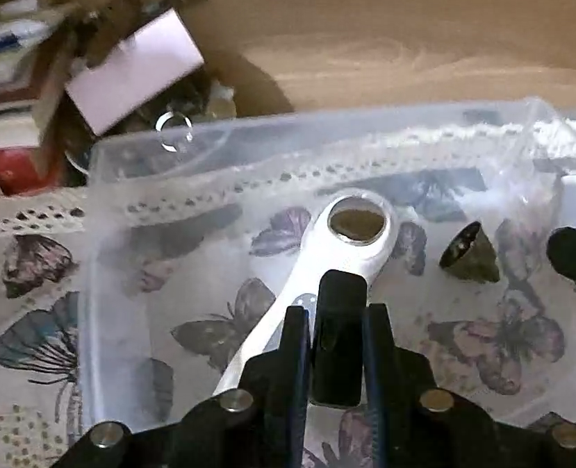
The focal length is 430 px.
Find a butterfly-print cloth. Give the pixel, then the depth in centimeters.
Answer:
(12, 318), 18.4 centimeters

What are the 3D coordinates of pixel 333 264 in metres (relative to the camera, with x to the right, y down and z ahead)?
(0.020, 0.013, 0.188)

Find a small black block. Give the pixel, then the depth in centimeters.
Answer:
(338,339), 11.9 centimeters

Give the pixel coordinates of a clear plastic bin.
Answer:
(268,130)

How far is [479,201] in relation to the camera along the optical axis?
26.8 cm

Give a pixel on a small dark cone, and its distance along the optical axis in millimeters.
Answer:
[470, 255], 216 millimeters

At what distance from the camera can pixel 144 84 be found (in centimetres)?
20.6

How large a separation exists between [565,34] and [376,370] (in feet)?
1.36

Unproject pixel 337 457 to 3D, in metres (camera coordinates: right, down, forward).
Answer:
(0.018, 0.093, 0.159)

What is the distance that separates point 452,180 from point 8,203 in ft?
0.90

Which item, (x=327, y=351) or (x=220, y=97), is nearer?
(x=327, y=351)

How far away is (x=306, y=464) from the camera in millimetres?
157

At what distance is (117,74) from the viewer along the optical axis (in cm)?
19.9

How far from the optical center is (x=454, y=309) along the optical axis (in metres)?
0.21

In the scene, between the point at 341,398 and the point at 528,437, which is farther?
the point at 341,398

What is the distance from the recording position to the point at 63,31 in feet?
0.59

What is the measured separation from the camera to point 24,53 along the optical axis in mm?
144

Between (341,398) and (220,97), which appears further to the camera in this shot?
(220,97)

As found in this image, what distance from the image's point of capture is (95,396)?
0.335 feet

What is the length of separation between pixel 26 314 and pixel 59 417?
2.24 inches

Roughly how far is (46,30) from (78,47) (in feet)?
0.17
